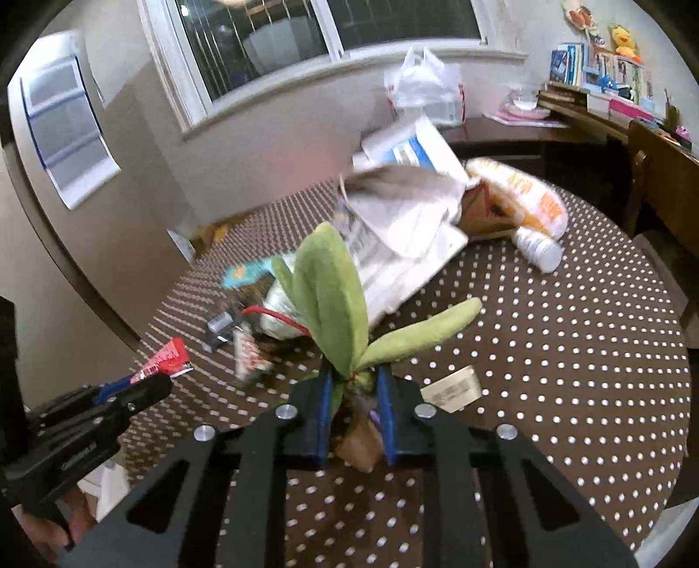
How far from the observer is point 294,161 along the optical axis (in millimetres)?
1079

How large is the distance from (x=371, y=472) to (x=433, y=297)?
0.421 ft

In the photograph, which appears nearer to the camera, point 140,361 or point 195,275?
point 140,361

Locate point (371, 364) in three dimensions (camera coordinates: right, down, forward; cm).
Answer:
(0.8, 2.8, 10.1)

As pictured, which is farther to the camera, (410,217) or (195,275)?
(195,275)

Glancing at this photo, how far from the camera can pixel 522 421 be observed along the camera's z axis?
113 millimetres

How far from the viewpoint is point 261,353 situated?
18.5 cm

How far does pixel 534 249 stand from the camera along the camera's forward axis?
0.568ft

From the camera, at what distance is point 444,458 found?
0.180ft

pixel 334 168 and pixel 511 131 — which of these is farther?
pixel 334 168

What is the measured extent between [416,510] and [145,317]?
1.019 meters

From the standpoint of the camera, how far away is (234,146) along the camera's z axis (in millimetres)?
1020

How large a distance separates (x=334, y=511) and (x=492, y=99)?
1.287 m

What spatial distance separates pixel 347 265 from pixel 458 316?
0.161 feet

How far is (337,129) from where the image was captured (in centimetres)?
96.7

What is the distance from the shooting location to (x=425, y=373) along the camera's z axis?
0.155 meters

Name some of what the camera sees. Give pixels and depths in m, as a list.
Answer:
- small beige label [452, 387]: 0.137 m
- white bottle [540, 249]: 0.167 m

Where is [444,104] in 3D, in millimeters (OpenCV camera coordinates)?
(307, -617, 687)
